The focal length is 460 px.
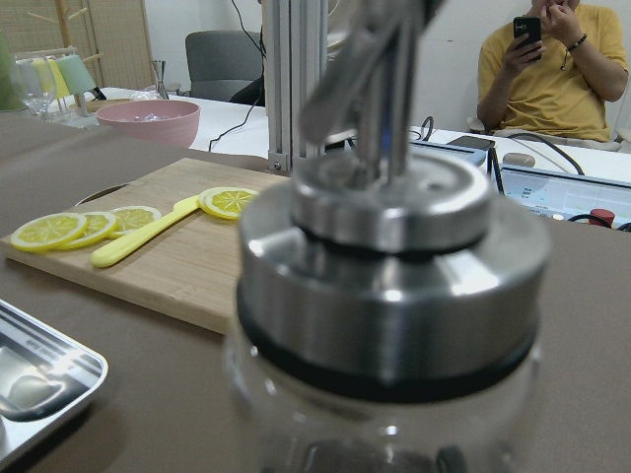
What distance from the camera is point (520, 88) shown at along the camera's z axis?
1.636 metres

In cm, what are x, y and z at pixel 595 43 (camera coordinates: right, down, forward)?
(96.9, -66.7, 158.0)

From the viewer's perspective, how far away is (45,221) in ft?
1.268

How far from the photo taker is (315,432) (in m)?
0.210

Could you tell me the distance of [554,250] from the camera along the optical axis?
1.318 feet

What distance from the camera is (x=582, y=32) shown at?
147.0cm

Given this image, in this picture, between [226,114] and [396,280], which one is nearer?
[396,280]

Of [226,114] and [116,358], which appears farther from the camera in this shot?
[226,114]

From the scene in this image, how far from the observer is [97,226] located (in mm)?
378

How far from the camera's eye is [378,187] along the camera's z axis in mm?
232

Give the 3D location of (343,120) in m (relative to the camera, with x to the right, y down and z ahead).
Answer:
(0.013, -0.054, 0.215)

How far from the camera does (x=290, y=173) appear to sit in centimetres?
54.2

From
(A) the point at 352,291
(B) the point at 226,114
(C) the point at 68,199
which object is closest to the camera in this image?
(A) the point at 352,291

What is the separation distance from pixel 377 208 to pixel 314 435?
0.362ft

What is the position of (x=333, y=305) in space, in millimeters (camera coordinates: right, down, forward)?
(8, 33, 210)

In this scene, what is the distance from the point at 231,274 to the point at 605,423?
244 mm

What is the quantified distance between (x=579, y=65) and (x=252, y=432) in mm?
1729

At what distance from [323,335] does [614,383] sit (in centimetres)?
18.1

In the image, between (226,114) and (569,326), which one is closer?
(569,326)

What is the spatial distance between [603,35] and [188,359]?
184.4 centimetres

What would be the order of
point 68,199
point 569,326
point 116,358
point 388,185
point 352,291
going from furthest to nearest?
1. point 68,199
2. point 569,326
3. point 116,358
4. point 388,185
5. point 352,291

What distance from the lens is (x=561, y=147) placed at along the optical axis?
102.4 cm
